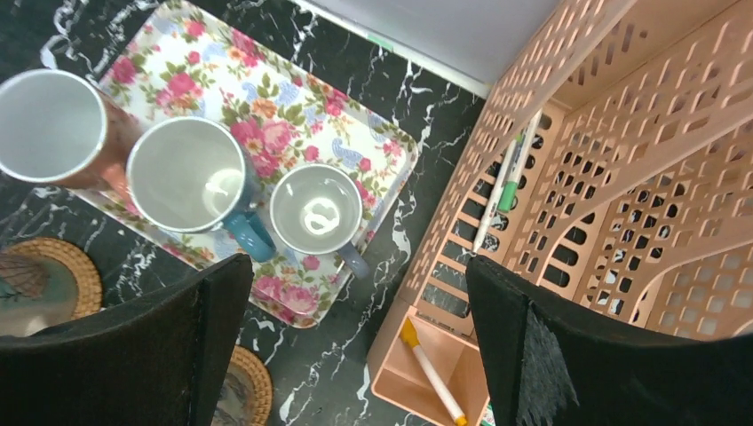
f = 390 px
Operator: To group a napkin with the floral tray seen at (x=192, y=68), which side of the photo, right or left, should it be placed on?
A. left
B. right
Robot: A
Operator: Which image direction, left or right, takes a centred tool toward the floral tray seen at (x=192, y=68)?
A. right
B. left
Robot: B
